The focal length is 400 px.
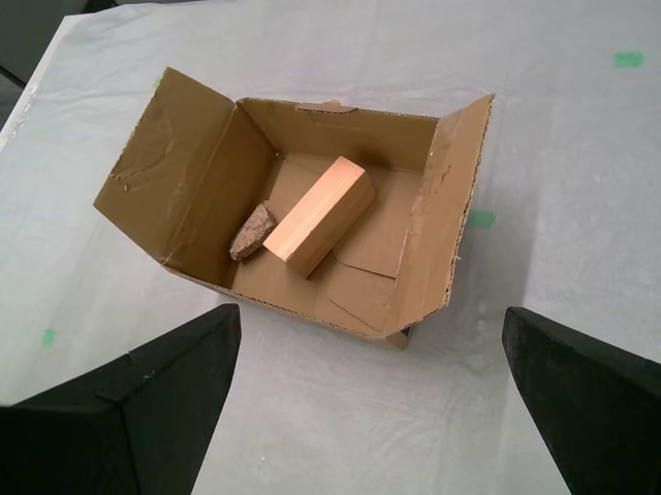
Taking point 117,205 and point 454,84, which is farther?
point 454,84

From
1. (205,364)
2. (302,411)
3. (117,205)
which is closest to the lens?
(205,364)

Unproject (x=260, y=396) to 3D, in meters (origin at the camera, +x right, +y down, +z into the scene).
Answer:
(-0.079, 0.148, 0.411)

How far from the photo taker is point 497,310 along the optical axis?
1.240 ft

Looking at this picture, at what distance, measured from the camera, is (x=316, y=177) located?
1.562 feet

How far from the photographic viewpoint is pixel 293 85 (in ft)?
1.784

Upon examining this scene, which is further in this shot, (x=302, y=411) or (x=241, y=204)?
(x=241, y=204)

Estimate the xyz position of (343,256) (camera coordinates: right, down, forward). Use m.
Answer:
(0.005, 0.006, 0.433)

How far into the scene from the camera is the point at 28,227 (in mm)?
593

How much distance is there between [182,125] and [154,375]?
1.193 feet

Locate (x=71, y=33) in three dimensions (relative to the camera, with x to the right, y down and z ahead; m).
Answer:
(-0.482, -0.393, 0.730)

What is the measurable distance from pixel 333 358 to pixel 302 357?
0.033 m

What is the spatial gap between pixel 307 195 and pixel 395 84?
0.205m

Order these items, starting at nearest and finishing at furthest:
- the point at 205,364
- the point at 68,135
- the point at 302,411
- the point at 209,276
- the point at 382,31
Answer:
the point at 205,364 < the point at 302,411 < the point at 209,276 < the point at 382,31 < the point at 68,135

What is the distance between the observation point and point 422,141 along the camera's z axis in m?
0.387

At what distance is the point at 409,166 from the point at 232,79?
30.8cm

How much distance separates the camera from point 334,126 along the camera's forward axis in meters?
0.412

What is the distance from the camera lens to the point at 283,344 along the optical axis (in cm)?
42.3

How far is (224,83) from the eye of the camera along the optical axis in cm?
58.2

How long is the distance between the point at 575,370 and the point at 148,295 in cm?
49.7

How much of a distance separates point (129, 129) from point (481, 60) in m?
0.497

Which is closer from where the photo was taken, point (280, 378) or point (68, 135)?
point (280, 378)

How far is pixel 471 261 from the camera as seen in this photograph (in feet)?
1.310
